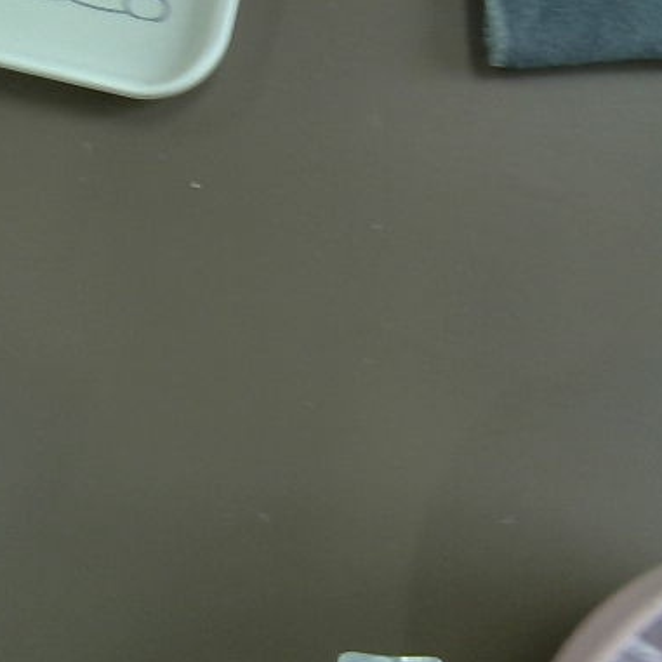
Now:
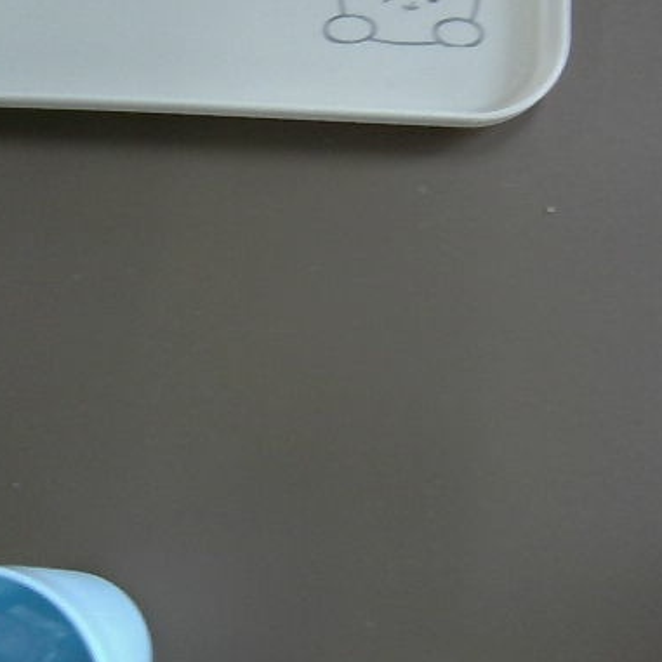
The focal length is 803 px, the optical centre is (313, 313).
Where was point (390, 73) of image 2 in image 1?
[75, 34]
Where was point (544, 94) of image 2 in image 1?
[202, 79]
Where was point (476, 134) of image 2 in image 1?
[141, 105]
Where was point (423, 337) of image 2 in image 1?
[51, 279]
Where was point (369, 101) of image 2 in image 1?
[50, 57]
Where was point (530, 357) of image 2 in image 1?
[140, 311]
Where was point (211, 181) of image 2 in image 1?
out of view
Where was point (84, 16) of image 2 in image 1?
out of view
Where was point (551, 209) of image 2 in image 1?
[190, 185]
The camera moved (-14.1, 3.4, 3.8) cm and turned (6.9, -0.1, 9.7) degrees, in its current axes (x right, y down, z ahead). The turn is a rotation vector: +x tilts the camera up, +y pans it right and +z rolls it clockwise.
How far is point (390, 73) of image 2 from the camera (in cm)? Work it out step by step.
In image 1: (75, 34)
Lens distortion: small
With the camera's turn undone = (75, 34) rotated by (-6.9, 0.1, -9.7) degrees = (49, 180)
Parallax in x = 49 - 390 = -341 px
Pixels from centre = 49 - 313 = -264 px
Depth = (focal length · move right - pixels from centre · move ahead) / parallax = (803 · (-14.1) - (-264) · 3.8) / (-341) = (-11322.3 - (-1003.2)) / (-341) = -10319.1 / (-341) = 30.3 cm
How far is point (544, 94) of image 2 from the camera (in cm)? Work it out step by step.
In image 1: (202, 79)
Lens distortion: small
With the camera's turn undone = (202, 79) rotated by (-6.9, 0.1, -9.7) degrees = (177, 202)
Parallax in x = 177 - 544 = -367 px
Pixels from centre = 177 - 313 = -136 px
Depth = (focal length · move right - pixels from centre · move ahead) / parallax = (803 · (-14.1) - (-136) · 3.8) / (-367) = (-11322.3 - (-516.8)) / (-367) = -10805.5 / (-367) = 29.4 cm
